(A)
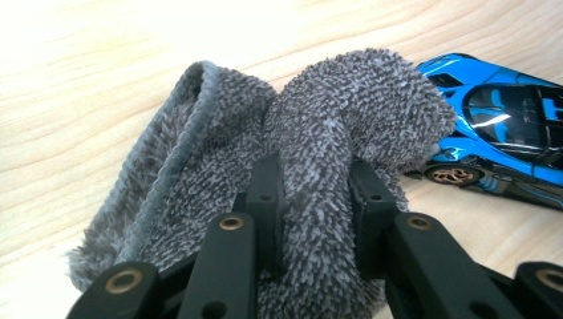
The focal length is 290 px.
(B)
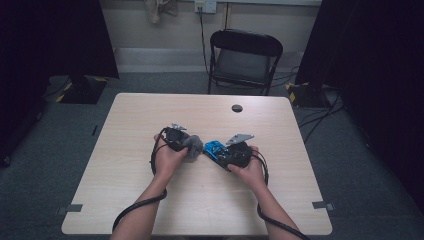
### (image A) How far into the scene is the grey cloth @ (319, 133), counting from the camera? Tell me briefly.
Approximately 7.4 centimeters.

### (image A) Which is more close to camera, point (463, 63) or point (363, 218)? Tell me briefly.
Looks like point (363, 218).

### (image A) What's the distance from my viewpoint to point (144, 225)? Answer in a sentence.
The depth is 8.7 centimeters.

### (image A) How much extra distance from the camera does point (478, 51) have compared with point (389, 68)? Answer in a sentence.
Point (478, 51) is farther by 10.0 centimeters.

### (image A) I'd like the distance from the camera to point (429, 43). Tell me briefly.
Roughly 18.5 centimeters from the viewpoint.

